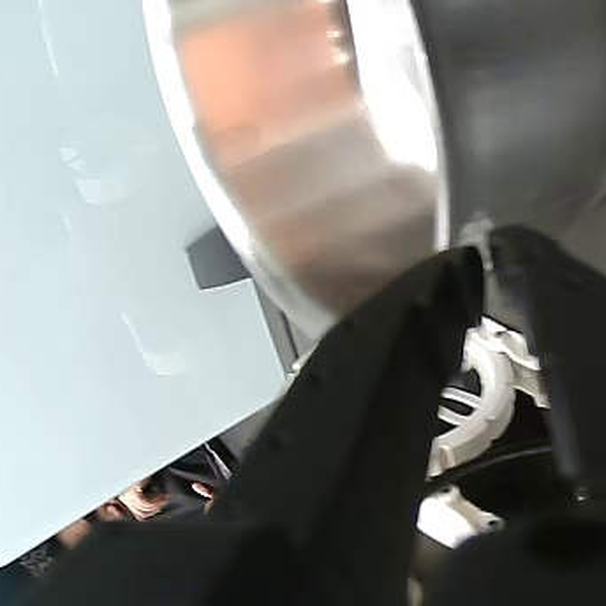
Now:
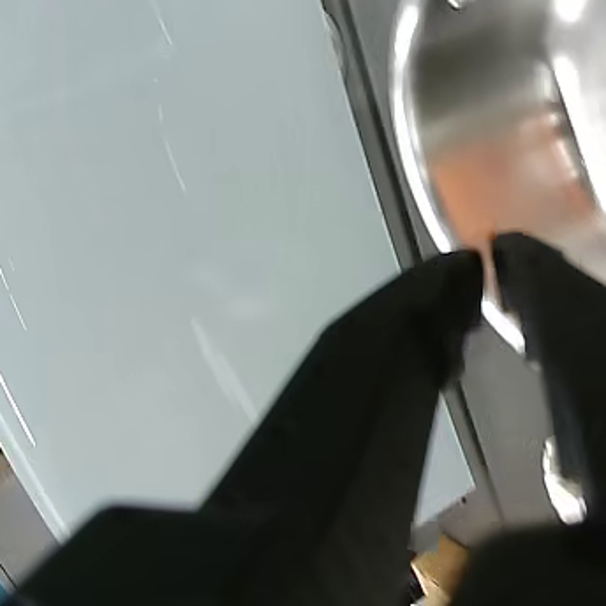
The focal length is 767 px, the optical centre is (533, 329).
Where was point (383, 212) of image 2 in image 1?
hidden
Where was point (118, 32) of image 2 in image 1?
out of view
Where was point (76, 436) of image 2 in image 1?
out of view
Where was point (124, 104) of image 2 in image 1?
out of view
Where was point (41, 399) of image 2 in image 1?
out of view
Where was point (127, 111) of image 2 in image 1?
out of view
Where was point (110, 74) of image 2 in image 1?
out of view
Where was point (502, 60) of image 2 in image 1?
out of view
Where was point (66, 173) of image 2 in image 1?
out of view
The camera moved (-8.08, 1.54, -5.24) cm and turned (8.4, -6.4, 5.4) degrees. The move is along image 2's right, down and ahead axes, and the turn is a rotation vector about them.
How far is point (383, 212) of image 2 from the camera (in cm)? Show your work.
Match in image 1: hidden, so can't triangulate
Depth ~ 60.2 cm
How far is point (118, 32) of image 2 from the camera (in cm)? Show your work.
Match in image 1: out of view, so can't triangulate
Depth ~ 44.0 cm
